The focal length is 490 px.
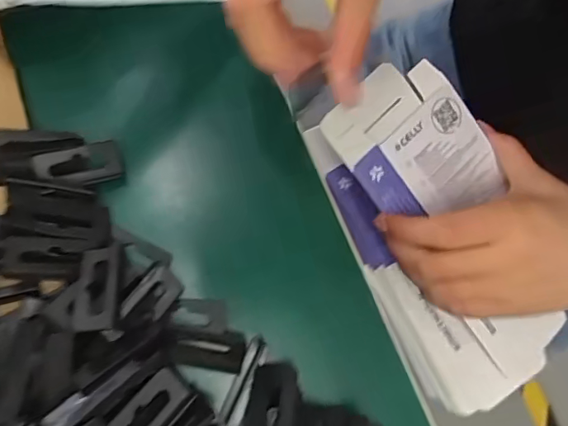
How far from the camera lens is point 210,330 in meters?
0.271

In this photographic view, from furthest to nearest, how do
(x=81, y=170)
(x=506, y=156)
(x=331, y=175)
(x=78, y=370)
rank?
(x=331, y=175) → (x=506, y=156) → (x=81, y=170) → (x=78, y=370)

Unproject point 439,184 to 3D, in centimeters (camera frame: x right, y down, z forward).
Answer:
(10.3, -2.0, 34.2)

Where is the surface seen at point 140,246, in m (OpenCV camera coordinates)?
(-0.084, 0.020, 0.278)

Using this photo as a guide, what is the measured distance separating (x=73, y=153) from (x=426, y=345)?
302mm

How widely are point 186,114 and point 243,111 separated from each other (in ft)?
0.137

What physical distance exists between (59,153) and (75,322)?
0.095 m

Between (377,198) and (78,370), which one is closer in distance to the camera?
(78,370)

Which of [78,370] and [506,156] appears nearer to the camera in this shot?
[78,370]

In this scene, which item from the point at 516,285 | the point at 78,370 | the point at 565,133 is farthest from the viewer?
the point at 565,133

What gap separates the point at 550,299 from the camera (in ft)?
1.063

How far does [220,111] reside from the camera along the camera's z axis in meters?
0.344

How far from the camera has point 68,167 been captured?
263 millimetres

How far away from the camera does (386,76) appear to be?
32.4 centimetres

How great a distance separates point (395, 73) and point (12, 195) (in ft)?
0.814

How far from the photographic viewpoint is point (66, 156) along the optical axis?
0.262 meters

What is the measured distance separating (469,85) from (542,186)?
0.645 ft

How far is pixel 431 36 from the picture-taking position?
489 millimetres

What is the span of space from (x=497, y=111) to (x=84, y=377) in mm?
450

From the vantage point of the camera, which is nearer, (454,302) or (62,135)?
(62,135)

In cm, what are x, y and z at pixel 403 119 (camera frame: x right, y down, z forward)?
(7.7, -6.2, 32.9)

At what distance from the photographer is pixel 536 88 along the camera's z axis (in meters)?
0.495

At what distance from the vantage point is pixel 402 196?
329mm
